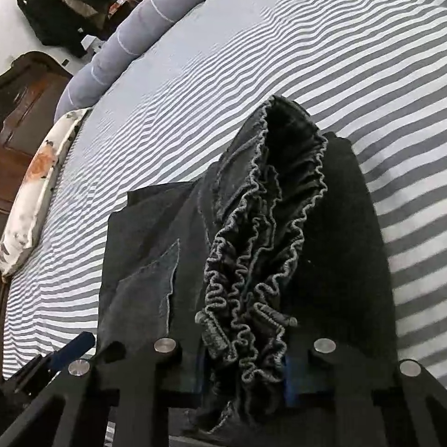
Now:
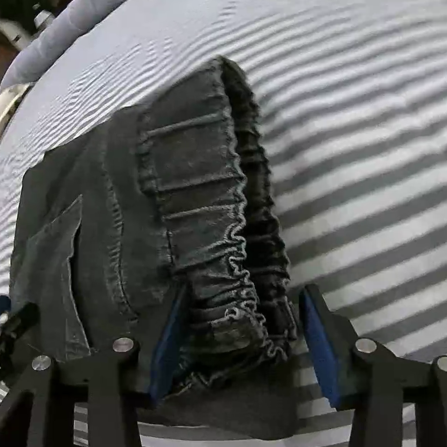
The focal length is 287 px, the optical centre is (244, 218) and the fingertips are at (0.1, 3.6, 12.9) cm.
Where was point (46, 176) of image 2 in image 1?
[136, 221]
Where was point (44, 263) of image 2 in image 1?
[137, 305]
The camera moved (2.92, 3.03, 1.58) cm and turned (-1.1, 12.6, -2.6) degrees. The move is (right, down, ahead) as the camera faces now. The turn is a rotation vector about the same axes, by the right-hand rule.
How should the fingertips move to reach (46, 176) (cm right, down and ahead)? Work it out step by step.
Same point in image 1: (136, 221)
Lens distortion: too large to triangulate
Depth by eye ≈ 21.9 cm
Right of the camera ≈ -18.6 cm
Down from the camera ≈ -3.8 cm
Offset = (right, down, depth) - fingertips = (-18.6, -3.8, 21.9) - (0.1, 3.6, 12.9) = (-18.7, -7.4, 9.0) cm
If I closed now, would that point be between the fingertips? no
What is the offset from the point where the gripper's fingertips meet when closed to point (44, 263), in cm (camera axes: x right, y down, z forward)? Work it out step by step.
Same point in image 1: (137, 305)
Lens distortion: significant, but it mostly cancels in the depth
With the camera's turn undone = (137, 305) rotated by (1.1, -12.6, 2.6) degrees = (54, 302)
Parallax in y = 302 - 263 = 39 px
Pixels from centre = 302 - 218 = 84 px
Depth = (focal length × move down - pixels from centre × move ahead) / parallax = (287 × 3.03 - 84 × 1.58) / 39 = (869.61 - 132.72) / 39 = 736.89 / 39 = 18.9 cm
Right of the camera ≈ -16.2 cm
Down from the camera ≈ 3.7 cm
Offset = (right, down, depth) - fingertips = (-16.2, 3.7, 18.9) - (0.1, 3.6, 12.9) = (-16.3, 0.1, 6.0) cm
If I closed now, would that point be between the fingertips? no
